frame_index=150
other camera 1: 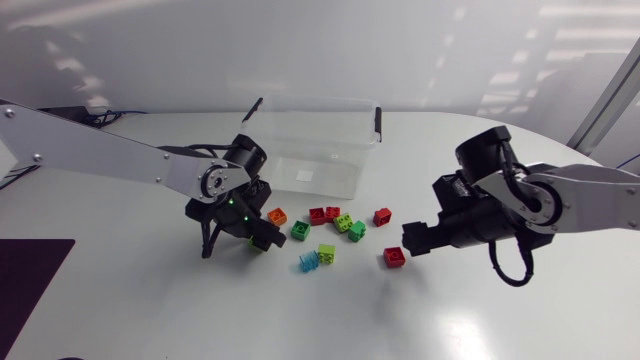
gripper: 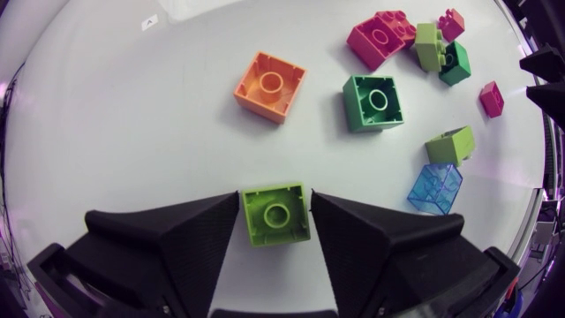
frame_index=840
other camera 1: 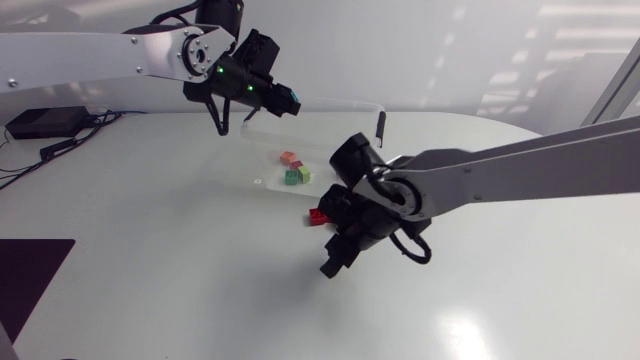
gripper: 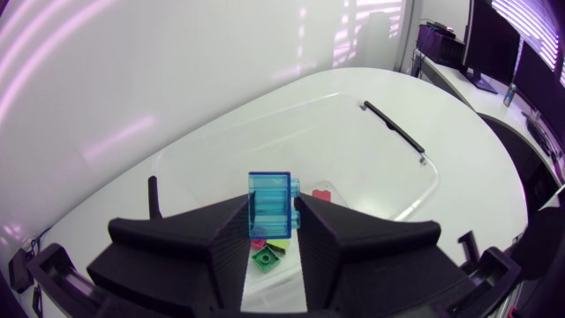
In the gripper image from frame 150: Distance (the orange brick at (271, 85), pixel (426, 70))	141 millimeters.
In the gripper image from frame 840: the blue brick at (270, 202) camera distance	97 millimeters.
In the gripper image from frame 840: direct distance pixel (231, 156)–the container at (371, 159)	308 millimeters.
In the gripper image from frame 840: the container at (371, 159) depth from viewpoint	403 millimeters.
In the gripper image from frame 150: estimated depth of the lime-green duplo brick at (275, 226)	98 millimeters.
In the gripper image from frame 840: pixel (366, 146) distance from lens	431 millimeters.
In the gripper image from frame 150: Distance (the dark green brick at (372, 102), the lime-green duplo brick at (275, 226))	95 millimeters.
